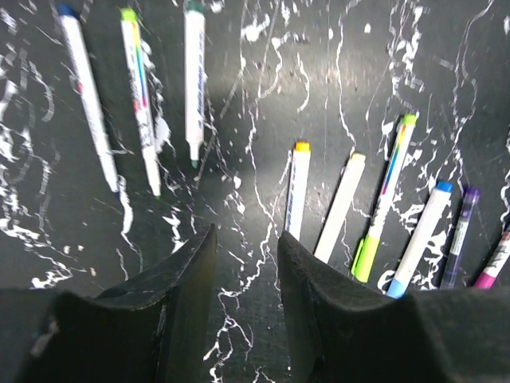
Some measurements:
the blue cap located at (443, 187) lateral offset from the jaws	Right 6 in.
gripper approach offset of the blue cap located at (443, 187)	3 in.
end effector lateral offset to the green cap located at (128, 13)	Left 3 in.
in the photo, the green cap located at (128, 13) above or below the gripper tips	Above.
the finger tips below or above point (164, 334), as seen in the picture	Above.
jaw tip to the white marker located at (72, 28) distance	7 in.
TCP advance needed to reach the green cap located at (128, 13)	6 in.
